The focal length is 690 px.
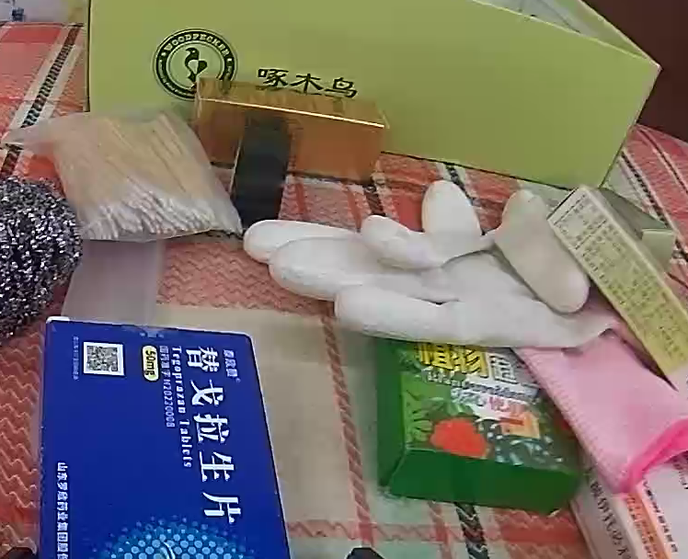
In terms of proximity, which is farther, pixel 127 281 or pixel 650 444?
pixel 127 281

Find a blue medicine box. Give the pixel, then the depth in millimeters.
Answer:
[165, 527], 127 millimeters

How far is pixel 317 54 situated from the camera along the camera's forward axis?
0.293 m

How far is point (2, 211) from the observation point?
0.180 meters

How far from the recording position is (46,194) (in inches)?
7.77

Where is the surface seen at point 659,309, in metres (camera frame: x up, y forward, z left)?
(-0.006, 0.223, -0.112)

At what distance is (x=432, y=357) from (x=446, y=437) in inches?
1.16

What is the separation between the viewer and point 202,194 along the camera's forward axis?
0.239m

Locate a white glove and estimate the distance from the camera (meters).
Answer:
(431, 269), 0.225 meters

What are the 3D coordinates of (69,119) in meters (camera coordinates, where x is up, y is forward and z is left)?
(0.067, 0.251, 0.105)

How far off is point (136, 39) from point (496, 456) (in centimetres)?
21.7

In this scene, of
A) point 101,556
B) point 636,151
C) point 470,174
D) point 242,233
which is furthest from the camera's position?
point 636,151

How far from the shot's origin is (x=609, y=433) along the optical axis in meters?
0.195

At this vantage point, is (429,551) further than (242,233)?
No

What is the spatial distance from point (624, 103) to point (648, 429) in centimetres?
19.9

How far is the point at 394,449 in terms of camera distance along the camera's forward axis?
18.4 centimetres

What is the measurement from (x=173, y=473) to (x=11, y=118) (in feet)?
0.708

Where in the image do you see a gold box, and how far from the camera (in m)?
[293,127], 0.286 m

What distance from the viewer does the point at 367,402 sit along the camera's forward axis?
21.1cm

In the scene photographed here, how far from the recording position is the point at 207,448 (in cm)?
14.5
